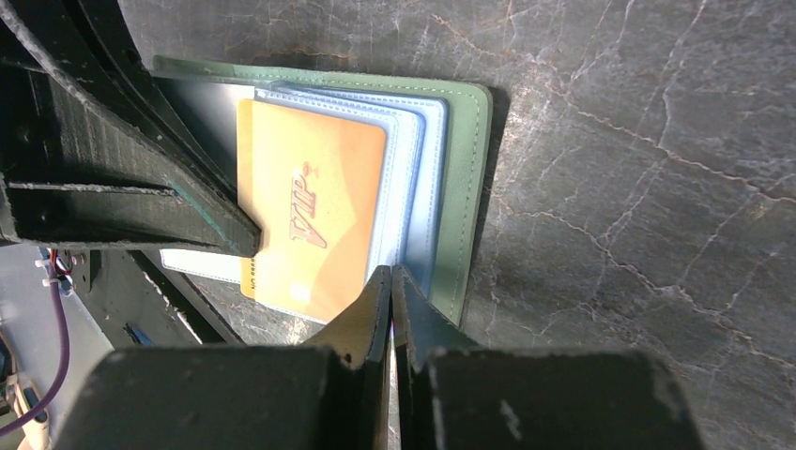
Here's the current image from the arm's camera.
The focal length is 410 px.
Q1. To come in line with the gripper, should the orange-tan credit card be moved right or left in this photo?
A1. Right

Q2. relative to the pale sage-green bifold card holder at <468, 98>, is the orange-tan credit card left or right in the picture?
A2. Left

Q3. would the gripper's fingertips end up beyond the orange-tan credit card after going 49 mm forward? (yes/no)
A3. Yes

